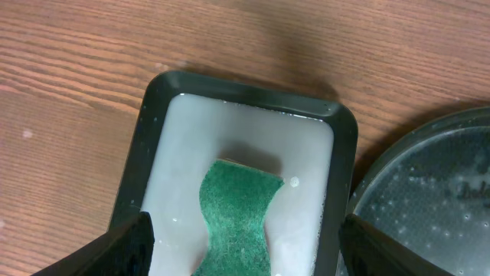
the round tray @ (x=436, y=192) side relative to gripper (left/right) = right
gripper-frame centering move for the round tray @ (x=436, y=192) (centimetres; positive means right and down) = 18.4, 8.0
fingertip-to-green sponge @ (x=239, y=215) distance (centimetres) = 11.6
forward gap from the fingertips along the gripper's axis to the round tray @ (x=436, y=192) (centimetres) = 12.1
